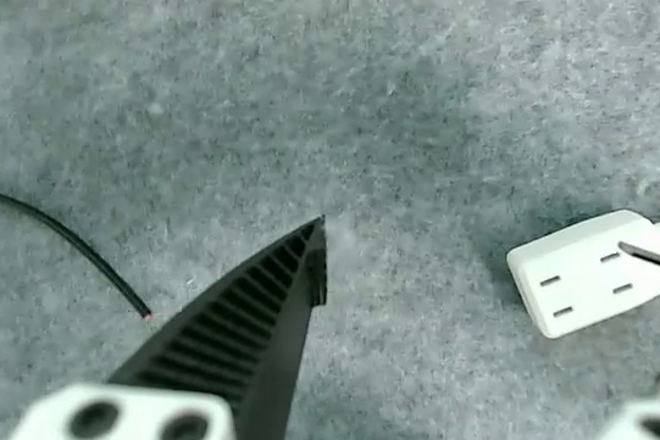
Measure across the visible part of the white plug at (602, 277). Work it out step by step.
Real span ~ 3.3 cm
Edges: (581, 222), (617, 315)
Span in the image = sqrt((617 - 581)**2 + (315 - 222)**2) = 100 px
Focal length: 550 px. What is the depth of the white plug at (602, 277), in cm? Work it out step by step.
Depth = focal length * real span / span in the image = 550 * 3.3 / 100 = 18.1 cm
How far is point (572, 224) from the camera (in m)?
0.209
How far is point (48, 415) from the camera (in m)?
0.070
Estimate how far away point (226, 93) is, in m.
0.226
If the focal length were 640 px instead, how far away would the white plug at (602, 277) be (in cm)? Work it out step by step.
Depth = focal length * real span / span in the image = 640 * 3.3 / 100 = 21.1 cm
